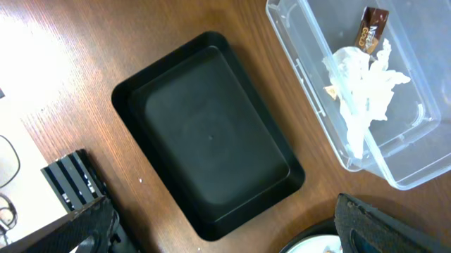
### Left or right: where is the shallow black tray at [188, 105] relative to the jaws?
Left

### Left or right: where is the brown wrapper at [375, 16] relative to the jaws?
Right

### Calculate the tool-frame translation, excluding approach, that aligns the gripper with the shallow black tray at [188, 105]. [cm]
5.9 cm to the left, then 5.6 cm down

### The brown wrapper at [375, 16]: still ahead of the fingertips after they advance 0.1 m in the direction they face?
Yes

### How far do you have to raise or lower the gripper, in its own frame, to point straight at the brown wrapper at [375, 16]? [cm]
7.2 cm up

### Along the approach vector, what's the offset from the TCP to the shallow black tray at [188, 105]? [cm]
Roughly 27.0 cm

